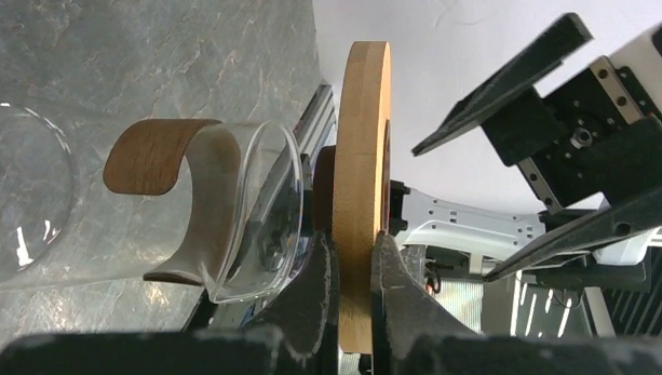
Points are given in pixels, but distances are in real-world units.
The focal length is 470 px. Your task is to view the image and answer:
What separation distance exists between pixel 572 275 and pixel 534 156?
1.027 feet

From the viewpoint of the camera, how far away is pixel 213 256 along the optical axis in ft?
0.538

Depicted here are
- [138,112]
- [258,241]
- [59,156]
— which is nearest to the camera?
[258,241]

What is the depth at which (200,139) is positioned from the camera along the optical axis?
0.181 meters

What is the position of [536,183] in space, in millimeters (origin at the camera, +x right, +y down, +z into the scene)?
(146, -3, 323)

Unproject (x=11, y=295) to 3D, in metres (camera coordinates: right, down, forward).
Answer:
(-0.152, 0.052, 0.233)

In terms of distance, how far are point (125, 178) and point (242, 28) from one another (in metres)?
0.333

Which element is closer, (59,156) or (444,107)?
(59,156)

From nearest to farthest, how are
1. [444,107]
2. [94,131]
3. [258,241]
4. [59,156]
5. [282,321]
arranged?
[282,321]
[258,241]
[59,156]
[94,131]
[444,107]

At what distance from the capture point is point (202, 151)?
0.176m

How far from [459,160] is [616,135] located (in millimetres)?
609

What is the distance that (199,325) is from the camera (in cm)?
41.8

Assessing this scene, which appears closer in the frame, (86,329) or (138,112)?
(86,329)

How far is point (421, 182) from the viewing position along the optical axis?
0.927 m

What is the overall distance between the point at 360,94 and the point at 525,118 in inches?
8.39

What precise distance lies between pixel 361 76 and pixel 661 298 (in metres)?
4.397

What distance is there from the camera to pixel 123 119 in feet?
0.997

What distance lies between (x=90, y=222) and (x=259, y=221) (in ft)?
0.530

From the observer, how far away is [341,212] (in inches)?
4.96

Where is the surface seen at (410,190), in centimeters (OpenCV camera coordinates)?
(10.1, 0.4, 58.4)

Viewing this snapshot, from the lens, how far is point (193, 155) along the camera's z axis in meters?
0.176

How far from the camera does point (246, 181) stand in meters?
0.166
